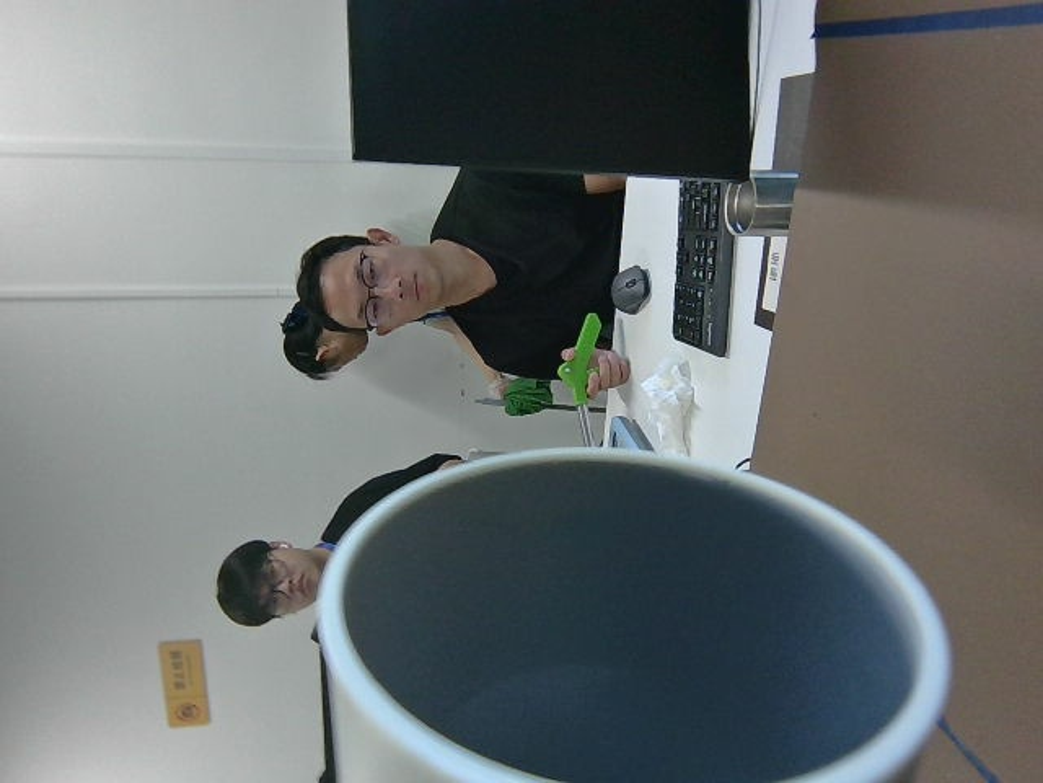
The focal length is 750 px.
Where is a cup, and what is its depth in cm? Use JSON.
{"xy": [607, 615], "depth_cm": 15.7}
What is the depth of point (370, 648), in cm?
12.1
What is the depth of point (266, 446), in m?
2.542
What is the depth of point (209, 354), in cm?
242.5
